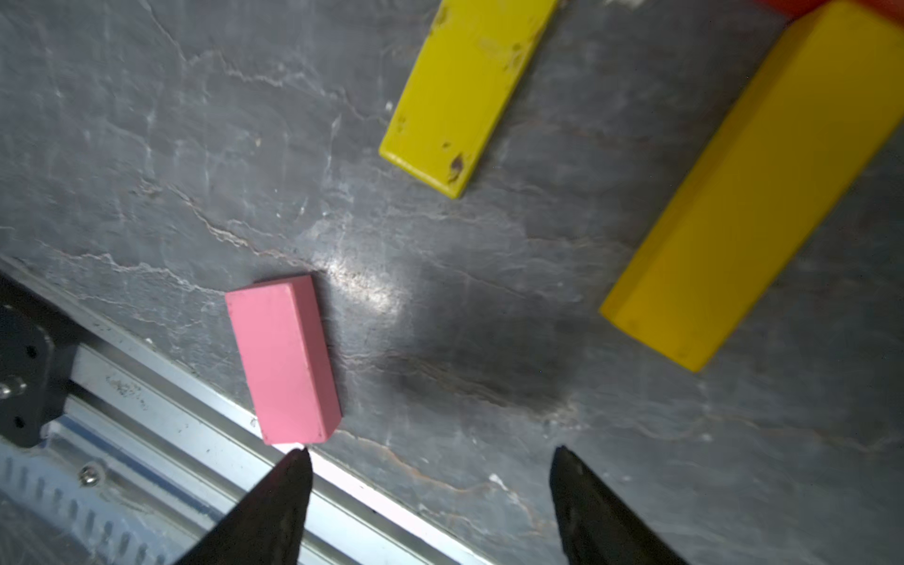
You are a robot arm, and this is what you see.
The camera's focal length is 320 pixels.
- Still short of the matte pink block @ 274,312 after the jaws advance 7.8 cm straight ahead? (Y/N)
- N
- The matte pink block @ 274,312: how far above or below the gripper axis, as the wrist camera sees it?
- Up by 3 cm
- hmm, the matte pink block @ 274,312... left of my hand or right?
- Left
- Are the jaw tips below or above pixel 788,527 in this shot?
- Above
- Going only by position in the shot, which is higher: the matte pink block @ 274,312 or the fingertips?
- The matte pink block @ 274,312
